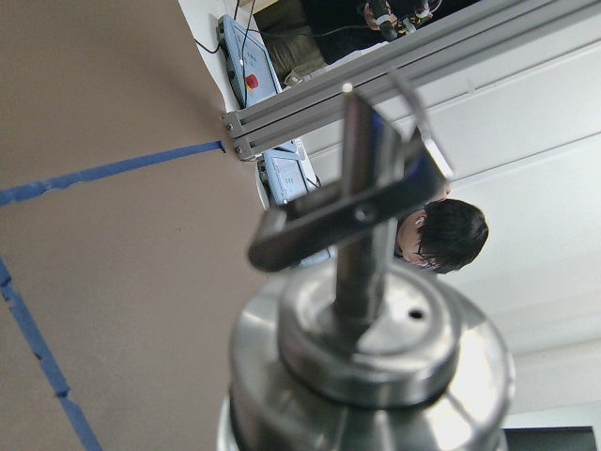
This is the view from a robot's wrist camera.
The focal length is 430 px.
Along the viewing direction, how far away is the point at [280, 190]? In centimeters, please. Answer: 91.9 cm
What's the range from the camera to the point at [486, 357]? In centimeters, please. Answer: 14.3 cm
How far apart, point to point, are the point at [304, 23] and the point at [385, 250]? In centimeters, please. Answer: 147.6 cm
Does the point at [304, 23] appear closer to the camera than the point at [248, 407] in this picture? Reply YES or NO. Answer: NO
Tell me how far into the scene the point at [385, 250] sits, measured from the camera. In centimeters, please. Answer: 14.0 cm
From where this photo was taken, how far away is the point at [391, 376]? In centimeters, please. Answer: 12.7 cm
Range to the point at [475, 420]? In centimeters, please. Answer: 12.7 cm
